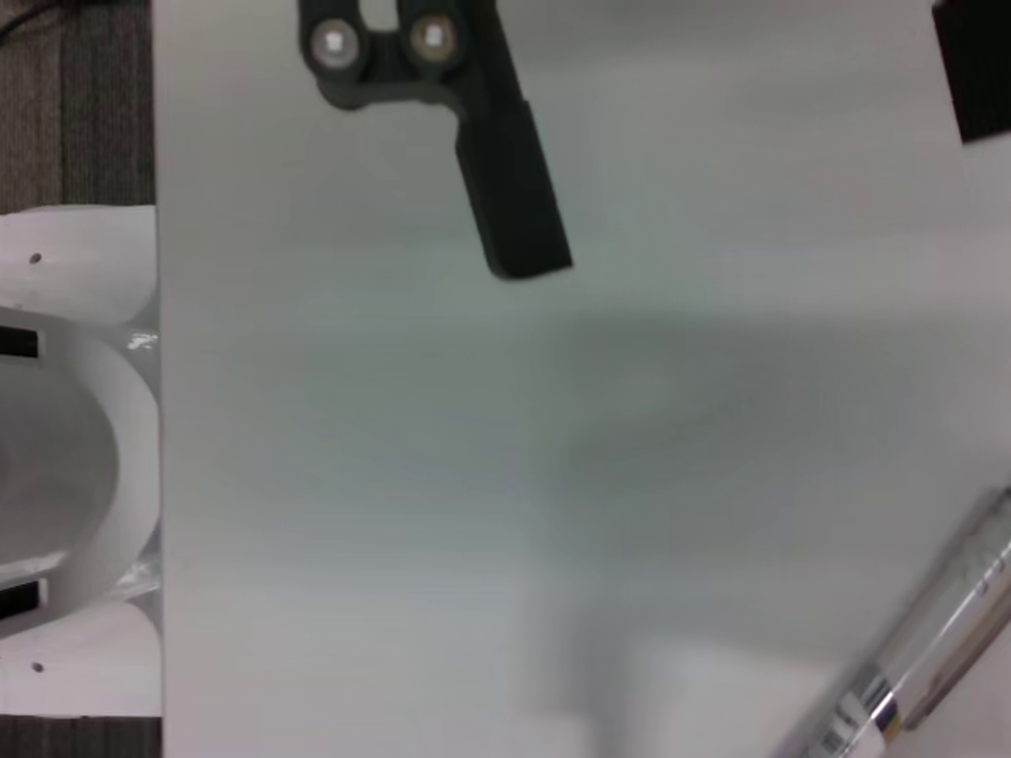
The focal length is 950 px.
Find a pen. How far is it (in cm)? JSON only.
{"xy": [959, 611], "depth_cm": 18.3}
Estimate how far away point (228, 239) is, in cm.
21.1
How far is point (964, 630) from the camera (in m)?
0.184
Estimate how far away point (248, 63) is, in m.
0.212
